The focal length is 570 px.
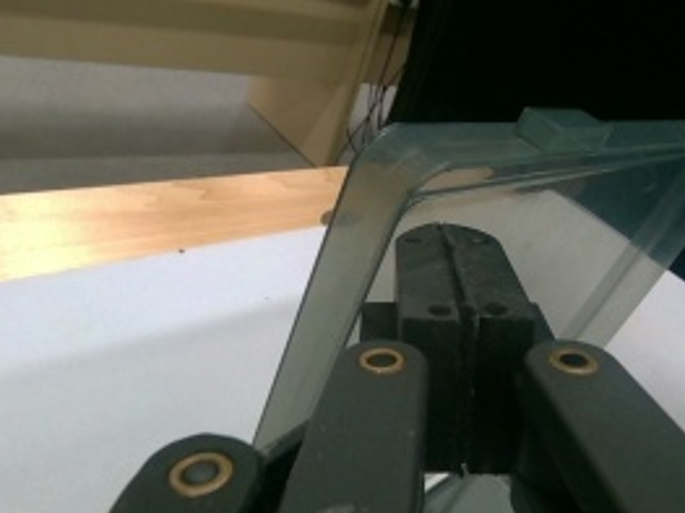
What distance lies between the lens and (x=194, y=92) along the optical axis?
214.3cm

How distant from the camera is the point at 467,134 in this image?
0.354 ft

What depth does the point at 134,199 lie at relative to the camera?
0.387 m

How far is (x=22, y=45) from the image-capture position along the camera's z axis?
125.1 centimetres

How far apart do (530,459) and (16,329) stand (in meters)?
0.240

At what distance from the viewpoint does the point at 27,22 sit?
4.038 feet

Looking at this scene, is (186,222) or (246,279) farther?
(186,222)

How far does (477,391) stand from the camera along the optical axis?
0.076m

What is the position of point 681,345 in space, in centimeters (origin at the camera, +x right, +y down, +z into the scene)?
(24.7, 6.5, 39.2)

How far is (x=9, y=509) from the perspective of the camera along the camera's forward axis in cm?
19.0

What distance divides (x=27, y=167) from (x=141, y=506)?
64.89 inches

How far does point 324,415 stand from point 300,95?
6.546 ft

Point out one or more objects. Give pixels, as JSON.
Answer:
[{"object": "clear lid", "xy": [613, 201]}]

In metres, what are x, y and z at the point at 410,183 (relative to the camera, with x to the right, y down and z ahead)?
(0.012, -0.012, 0.095)

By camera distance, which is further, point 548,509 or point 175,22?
point 175,22

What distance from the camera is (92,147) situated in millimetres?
1654

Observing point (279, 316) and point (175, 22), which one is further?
point (175, 22)

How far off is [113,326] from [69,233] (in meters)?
0.105
